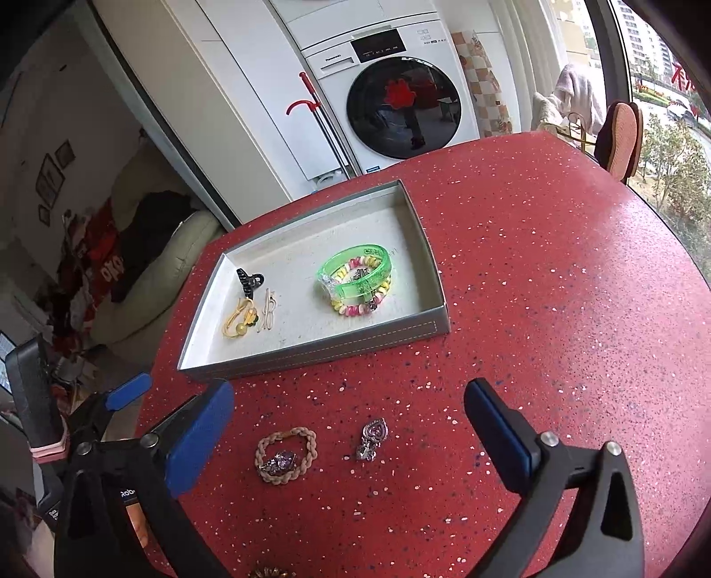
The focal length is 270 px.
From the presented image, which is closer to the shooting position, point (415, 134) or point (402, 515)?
point (402, 515)

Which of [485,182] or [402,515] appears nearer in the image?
[402,515]

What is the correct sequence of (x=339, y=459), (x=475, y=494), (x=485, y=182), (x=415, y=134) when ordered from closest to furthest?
(x=475, y=494)
(x=339, y=459)
(x=485, y=182)
(x=415, y=134)

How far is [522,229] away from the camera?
0.781 ft

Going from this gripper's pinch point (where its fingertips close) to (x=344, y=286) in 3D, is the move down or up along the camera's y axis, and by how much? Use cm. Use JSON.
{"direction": "up", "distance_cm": 5.1}

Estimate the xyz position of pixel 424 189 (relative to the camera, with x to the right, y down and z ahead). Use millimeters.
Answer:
(107, -160, 348)

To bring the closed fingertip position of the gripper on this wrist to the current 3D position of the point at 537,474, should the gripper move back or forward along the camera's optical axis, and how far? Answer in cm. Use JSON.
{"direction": "back", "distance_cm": 7.9}

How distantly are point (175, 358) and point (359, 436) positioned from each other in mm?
324

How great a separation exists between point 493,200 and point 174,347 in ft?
1.66

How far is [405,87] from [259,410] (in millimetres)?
1216

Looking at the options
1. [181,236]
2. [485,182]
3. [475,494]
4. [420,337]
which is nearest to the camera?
[475,494]

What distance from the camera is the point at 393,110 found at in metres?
0.94

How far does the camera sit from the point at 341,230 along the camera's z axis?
355mm

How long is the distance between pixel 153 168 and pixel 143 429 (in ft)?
4.83

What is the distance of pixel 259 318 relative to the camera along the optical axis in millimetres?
313

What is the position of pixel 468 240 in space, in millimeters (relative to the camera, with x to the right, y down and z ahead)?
(126, -66, 260)

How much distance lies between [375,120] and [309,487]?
1.24 m

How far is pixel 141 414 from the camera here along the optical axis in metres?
0.31

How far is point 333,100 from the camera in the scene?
91.6 cm

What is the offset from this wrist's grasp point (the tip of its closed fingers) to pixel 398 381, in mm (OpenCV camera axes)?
(38, 23, 74)

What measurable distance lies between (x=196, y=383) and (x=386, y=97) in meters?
1.19

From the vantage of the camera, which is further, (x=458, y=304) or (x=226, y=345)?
(x=226, y=345)

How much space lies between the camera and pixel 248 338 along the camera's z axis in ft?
0.98

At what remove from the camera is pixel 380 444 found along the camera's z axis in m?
0.18

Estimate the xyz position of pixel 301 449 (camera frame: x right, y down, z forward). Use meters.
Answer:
(-0.037, 0.117, 0.197)

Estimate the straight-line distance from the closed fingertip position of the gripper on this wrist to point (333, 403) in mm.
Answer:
96

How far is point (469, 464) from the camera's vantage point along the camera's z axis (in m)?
0.14
